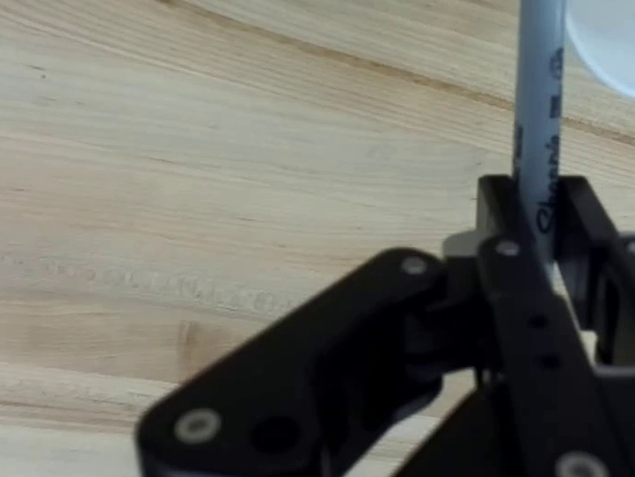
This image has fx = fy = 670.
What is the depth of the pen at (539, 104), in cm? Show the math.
True size ≈ 1.1 cm
Endpoints: (515, 103), (561, 105)
Apparent size = √((561 - 515)² + (105 - 103)²) = 46 px
Distance = focal length × true size / apparent size = 670 × 1.1 / 46 = 16.0 cm
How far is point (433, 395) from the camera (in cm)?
12.5
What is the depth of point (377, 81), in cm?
29.5
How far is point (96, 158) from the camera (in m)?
0.291
